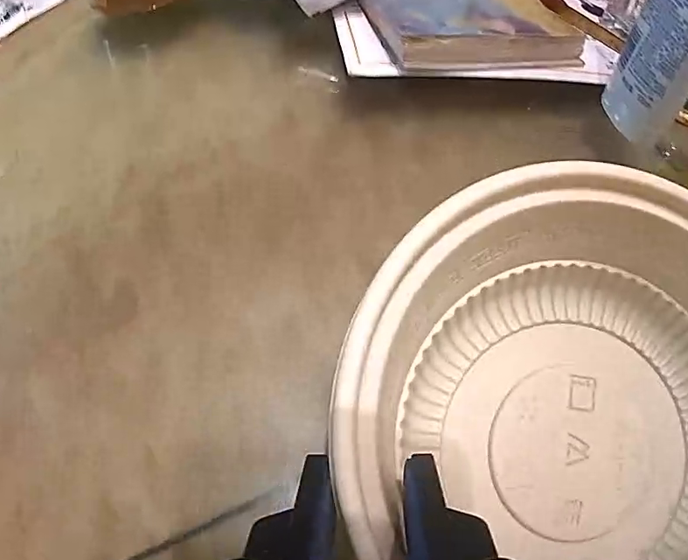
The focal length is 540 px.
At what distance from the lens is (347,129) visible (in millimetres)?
256

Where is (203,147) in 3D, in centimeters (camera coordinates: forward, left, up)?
(24.9, 6.8, 6.4)

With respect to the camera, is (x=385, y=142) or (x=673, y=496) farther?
(x=385, y=142)

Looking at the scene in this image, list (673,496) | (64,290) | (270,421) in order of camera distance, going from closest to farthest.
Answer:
(673,496) < (270,421) < (64,290)

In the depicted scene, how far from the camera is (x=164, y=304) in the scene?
20.9cm

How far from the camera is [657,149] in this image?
0.23 m

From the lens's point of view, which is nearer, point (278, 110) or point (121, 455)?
point (121, 455)

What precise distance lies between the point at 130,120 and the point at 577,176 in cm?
22.0

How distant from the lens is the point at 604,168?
5.47 inches

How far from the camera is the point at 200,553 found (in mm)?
163

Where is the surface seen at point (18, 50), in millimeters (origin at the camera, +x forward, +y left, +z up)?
(297, 222, 162)

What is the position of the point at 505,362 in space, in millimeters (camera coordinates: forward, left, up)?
(154, -48, -24)

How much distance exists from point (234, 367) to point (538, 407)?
10.9 centimetres

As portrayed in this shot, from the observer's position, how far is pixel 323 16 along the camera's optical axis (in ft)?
1.00

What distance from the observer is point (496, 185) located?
0.451 ft

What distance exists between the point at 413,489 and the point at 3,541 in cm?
16.5

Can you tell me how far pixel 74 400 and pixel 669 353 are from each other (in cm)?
21.5

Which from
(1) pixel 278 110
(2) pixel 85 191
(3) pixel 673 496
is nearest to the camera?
(3) pixel 673 496

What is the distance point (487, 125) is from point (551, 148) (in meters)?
0.03

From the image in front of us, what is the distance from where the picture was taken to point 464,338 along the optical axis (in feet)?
0.50

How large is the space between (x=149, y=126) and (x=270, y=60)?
0.251 feet

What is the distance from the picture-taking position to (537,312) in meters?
0.16

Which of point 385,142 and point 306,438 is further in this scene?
point 385,142
